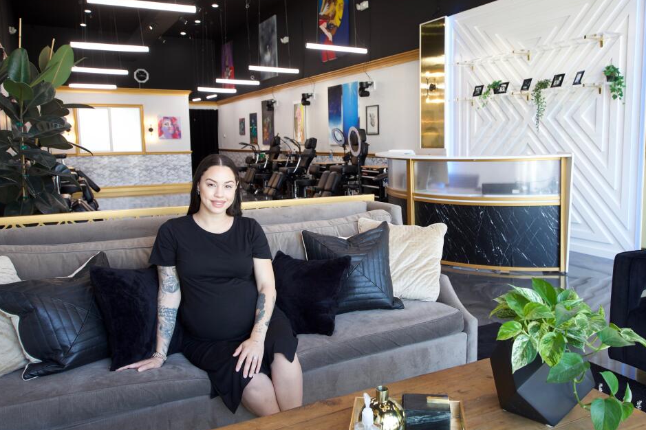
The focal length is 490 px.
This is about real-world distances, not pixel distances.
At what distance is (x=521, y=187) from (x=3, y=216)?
426 centimetres

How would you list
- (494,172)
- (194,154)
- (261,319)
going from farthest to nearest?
(194,154) → (494,172) → (261,319)

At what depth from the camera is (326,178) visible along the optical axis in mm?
9387

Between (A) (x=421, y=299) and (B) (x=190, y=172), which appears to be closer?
(A) (x=421, y=299)

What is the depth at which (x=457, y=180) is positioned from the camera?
5.11m

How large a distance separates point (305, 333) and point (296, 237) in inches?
24.2

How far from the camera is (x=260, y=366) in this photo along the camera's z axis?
197cm

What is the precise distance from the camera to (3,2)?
1055 centimetres

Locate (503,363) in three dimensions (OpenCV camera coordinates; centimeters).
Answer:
(53, 44, 143)

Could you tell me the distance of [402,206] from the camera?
580 centimetres

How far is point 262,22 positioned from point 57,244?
1363cm

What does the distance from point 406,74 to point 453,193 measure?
15.2 ft

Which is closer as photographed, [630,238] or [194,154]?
[630,238]

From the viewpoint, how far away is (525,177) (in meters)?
4.80

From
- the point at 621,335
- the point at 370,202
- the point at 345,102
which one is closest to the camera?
the point at 621,335

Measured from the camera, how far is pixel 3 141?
2931 millimetres

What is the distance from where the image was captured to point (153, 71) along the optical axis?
17111 mm

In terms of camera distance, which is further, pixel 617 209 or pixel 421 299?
pixel 617 209

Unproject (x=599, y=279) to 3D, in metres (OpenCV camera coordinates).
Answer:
(2.66, 0.62, 4.61)

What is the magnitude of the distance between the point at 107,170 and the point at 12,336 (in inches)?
403

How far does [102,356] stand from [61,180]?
16.9ft

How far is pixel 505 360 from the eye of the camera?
1.41m

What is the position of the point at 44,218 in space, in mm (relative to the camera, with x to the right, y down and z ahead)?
(-1518, 14, 2807)
